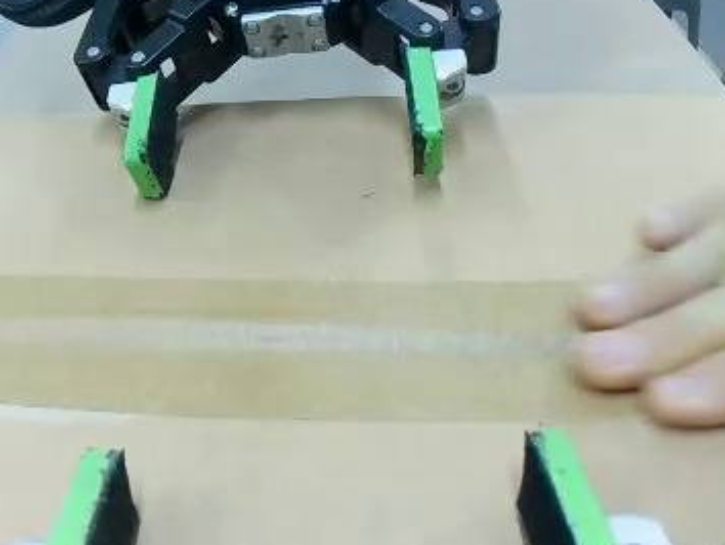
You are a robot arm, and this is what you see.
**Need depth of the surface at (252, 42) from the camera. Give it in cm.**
From the lens, the surface at (252, 42) is about 26.4 centimeters away.

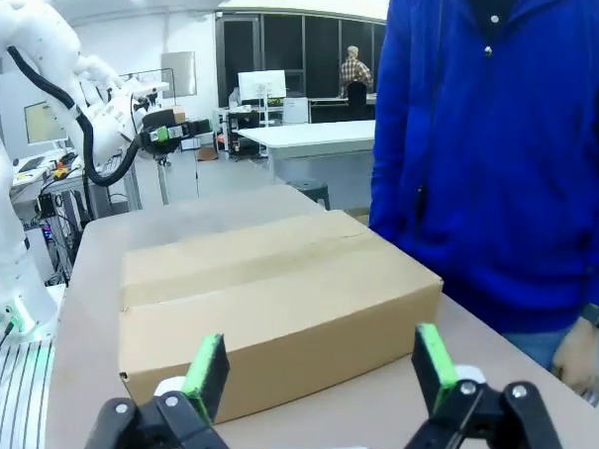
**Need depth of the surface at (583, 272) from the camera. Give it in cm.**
From the lens, the surface at (583, 272) is about 35.0 centimeters away.

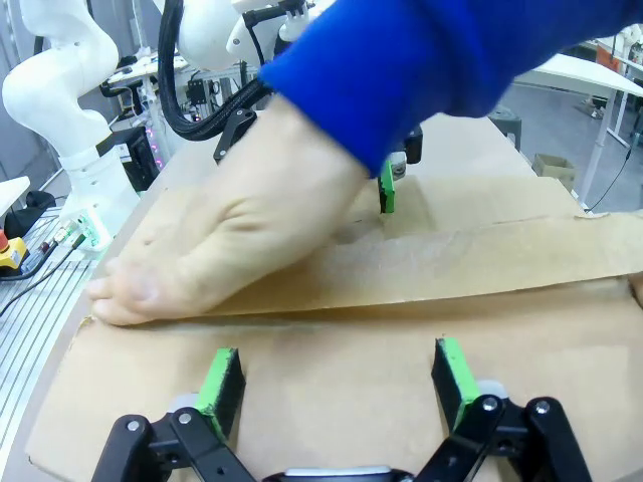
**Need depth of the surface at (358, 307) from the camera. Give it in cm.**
From the lens, the surface at (358, 307) is about 18.3 centimeters away.

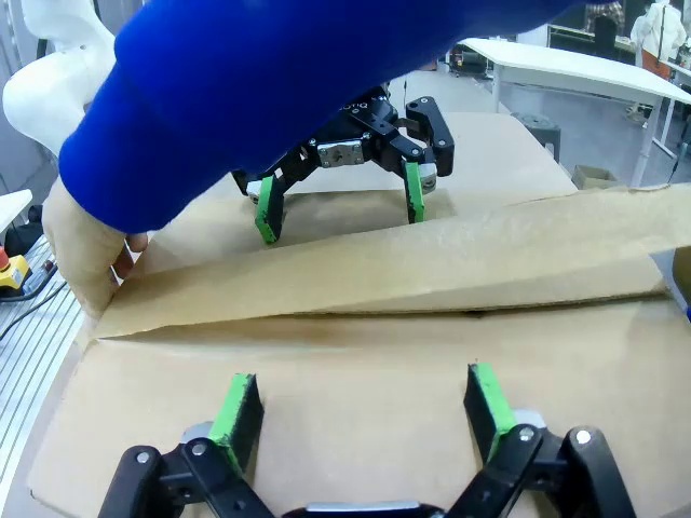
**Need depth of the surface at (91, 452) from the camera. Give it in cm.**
From the lens, the surface at (91, 452) is about 12.3 centimeters away.

